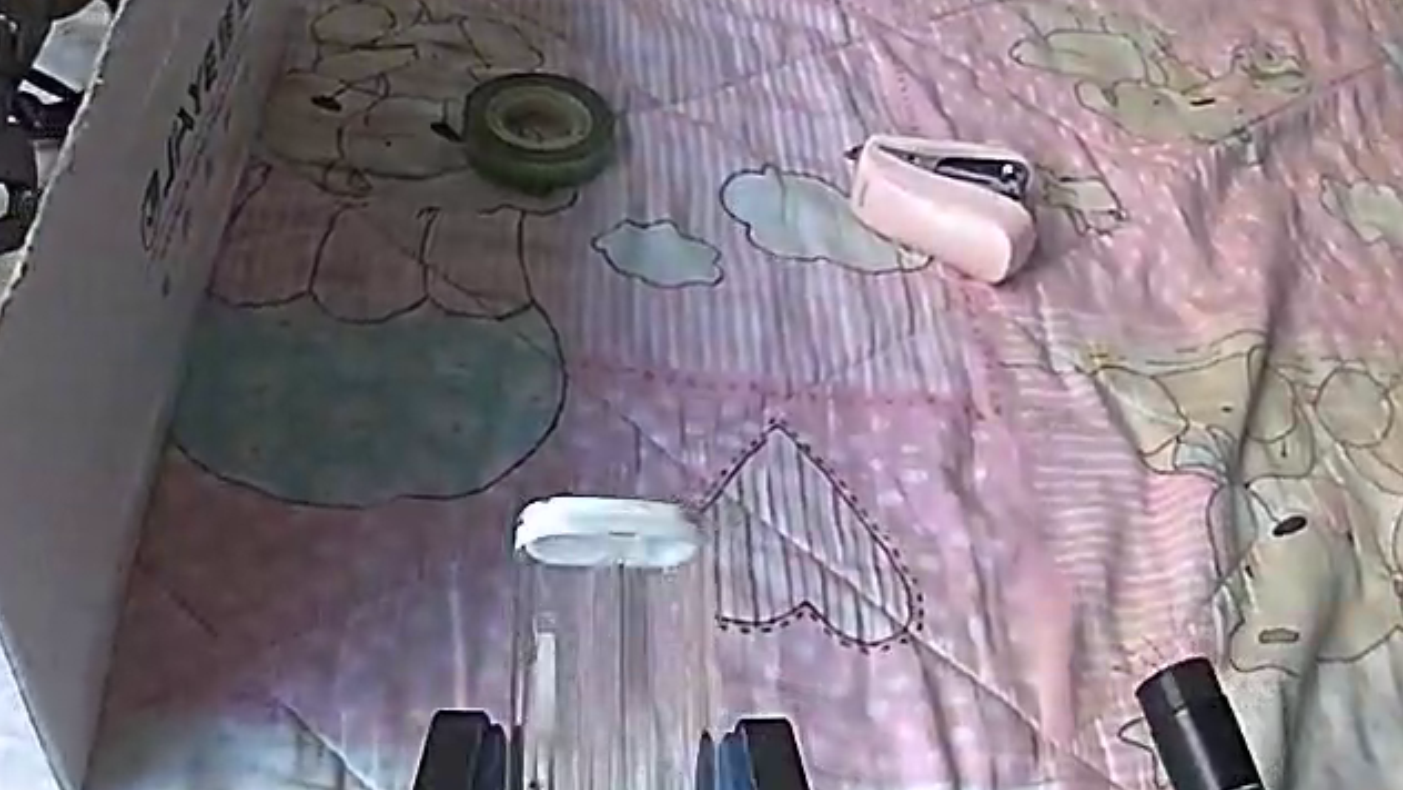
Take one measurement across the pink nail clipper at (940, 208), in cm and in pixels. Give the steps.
Physical span: about 5.9 cm
Endpoints: (848, 198), (1036, 220)
Span in the image = sqrt((1036 - 848)^2 + (220 - 198)^2) = 189 px
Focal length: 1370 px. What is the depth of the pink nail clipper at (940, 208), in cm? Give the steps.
Distance from the camera = focal length * physical span / span in the image = 1370 * 5.9 / 189 = 42.8 cm
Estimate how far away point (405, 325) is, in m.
0.365
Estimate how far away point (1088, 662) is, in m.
0.326
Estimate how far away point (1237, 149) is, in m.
0.487
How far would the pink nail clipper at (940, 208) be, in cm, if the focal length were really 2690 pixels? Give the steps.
Distance from the camera = focal length * physical span / span in the image = 2690 * 5.9 / 189 = 84.0 cm
